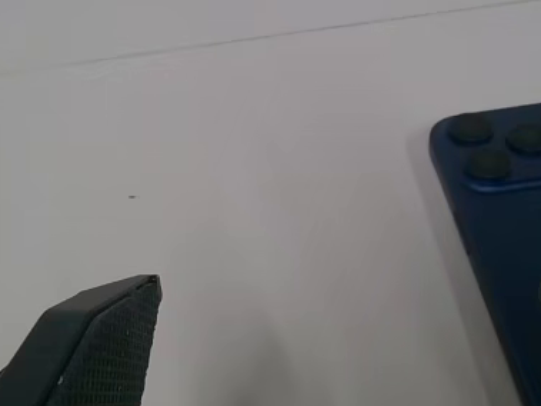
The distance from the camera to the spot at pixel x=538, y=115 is 189 mm.
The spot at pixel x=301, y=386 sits 140 mm from the camera.
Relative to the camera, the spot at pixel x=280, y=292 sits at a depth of 161 mm.
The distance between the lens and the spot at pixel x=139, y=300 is 91 mm.
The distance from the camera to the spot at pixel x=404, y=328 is 150 mm.
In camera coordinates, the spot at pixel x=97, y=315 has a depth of 76 mm.
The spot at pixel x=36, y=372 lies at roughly 65 mm from the camera.
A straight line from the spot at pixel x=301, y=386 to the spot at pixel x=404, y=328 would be 33 mm long.
